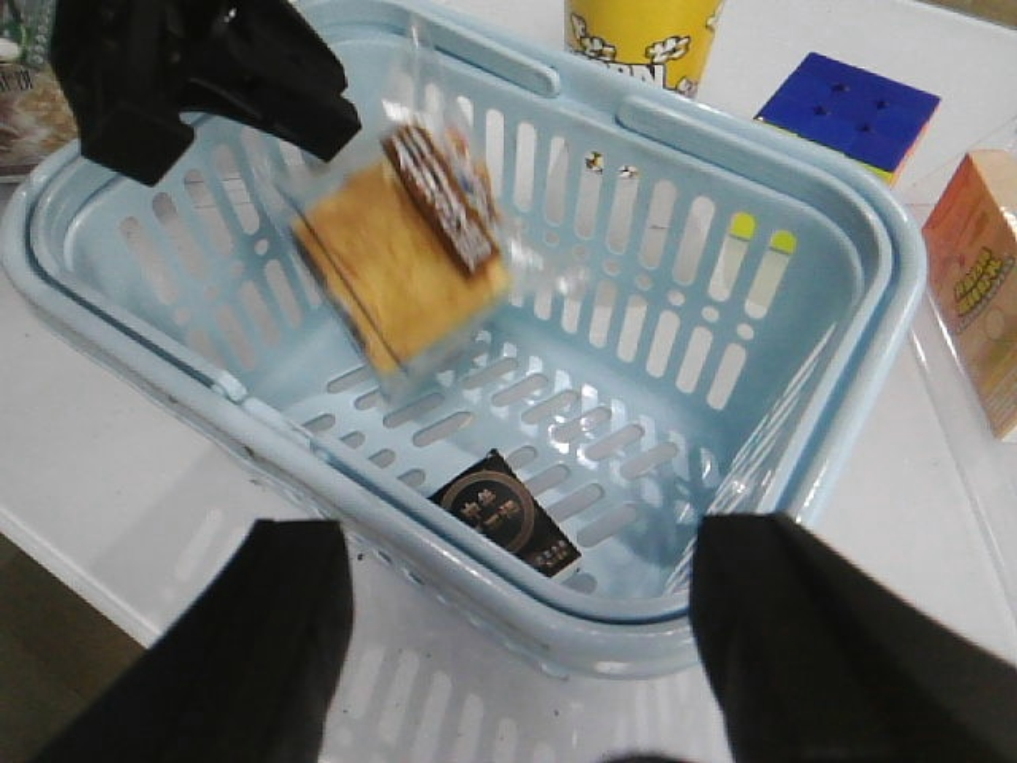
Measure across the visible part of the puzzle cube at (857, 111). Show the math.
True size: about 8.8 cm
Opposite edges: (787, 77), (915, 140)
Size in the image = sqrt((915 - 787)^2 + (140 - 77)^2) = 143 px
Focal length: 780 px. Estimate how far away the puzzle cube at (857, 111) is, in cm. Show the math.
Depth = focal length * true size / size in the image = 780 * 8.8 / 143 = 48.0 cm
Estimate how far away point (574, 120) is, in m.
0.363
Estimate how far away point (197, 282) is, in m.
0.390
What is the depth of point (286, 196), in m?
0.406
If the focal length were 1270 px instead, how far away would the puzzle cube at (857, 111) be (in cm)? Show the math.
Depth = focal length * true size / size in the image = 1270 * 8.8 / 143 = 78.2 cm
